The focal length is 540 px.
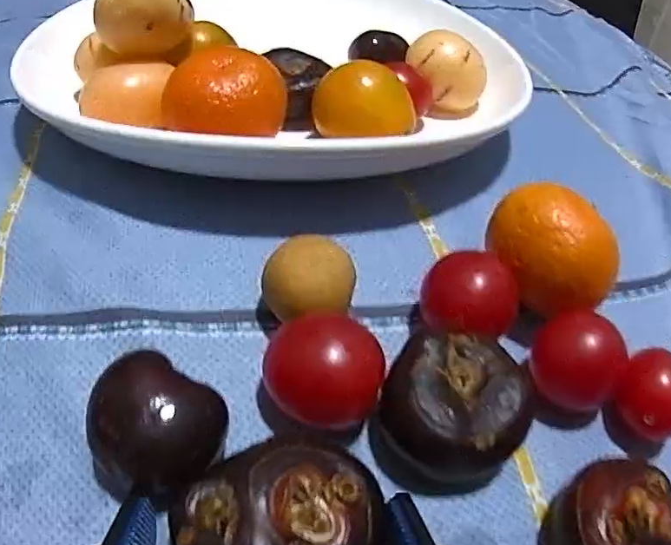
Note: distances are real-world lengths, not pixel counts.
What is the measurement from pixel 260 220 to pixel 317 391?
3.34 inches

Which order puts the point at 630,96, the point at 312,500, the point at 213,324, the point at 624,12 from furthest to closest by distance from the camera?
the point at 624,12
the point at 630,96
the point at 213,324
the point at 312,500

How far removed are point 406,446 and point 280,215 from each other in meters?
0.10

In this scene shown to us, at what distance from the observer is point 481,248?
0.655 feet

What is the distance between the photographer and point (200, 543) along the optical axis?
0.09 metres

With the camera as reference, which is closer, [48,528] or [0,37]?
[48,528]

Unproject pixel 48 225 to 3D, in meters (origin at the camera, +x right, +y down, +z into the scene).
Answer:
(-0.104, -0.021, 0.177)

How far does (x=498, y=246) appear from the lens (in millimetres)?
164

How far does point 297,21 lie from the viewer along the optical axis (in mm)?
325

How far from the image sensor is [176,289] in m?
0.16

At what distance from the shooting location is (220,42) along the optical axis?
0.22 m

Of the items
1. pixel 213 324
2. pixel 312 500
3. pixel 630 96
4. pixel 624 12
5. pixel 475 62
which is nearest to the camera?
pixel 312 500

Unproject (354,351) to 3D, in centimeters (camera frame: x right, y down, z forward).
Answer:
(0.5, 1.9, 12.7)

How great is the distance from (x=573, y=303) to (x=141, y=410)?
128mm

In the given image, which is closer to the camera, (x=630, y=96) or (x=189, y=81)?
(x=189, y=81)

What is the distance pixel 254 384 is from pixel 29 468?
0.218 ft

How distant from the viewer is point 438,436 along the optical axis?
11.9 centimetres

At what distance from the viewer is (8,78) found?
0.27 meters

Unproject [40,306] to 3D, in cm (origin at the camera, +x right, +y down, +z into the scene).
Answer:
(-9.3, 0.8, 15.1)

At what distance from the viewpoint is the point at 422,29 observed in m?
0.32

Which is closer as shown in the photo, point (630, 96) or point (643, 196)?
point (643, 196)

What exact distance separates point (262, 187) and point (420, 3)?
206 millimetres

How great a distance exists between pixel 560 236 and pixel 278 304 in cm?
8.7
